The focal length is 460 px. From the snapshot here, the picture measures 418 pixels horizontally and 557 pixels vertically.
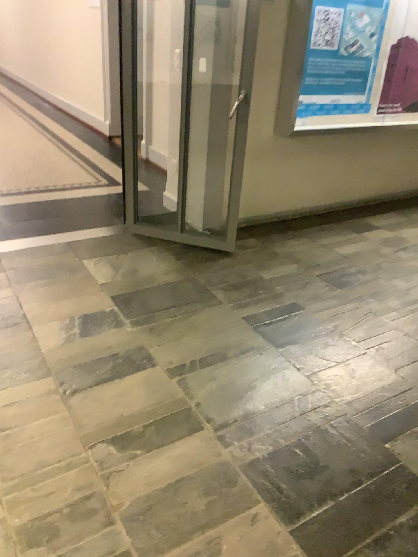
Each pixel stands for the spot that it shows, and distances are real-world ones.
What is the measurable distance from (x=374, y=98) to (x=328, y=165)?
2.17 ft

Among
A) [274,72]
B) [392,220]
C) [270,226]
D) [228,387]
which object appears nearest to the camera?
[228,387]

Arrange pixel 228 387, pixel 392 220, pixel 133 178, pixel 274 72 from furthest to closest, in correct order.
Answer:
1. pixel 392 220
2. pixel 133 178
3. pixel 274 72
4. pixel 228 387

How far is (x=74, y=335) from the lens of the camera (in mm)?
2332

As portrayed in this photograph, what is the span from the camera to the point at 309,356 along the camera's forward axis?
7.64 feet

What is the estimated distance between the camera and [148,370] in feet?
7.03

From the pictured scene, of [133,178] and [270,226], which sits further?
[270,226]

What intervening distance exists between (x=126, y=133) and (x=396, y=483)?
2.84 meters

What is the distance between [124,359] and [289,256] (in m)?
1.61

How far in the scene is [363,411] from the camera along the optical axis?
78.9 inches

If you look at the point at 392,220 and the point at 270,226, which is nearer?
the point at 270,226

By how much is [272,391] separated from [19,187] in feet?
10.3

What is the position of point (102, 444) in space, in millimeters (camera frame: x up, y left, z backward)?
(-646, 398, -1745)

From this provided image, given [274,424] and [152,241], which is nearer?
[274,424]

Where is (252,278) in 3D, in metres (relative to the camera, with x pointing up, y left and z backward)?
(-0.04, -0.29, -3.03)

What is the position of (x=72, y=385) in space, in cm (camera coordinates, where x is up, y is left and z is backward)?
(-49, 59, -202)

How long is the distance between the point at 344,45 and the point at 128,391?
9.99 feet

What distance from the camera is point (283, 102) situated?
3393mm

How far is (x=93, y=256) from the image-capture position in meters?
3.10

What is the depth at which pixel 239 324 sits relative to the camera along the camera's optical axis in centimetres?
254

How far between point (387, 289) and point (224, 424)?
1639mm

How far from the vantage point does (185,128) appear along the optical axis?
3051mm

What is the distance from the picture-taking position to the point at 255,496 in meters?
1.59
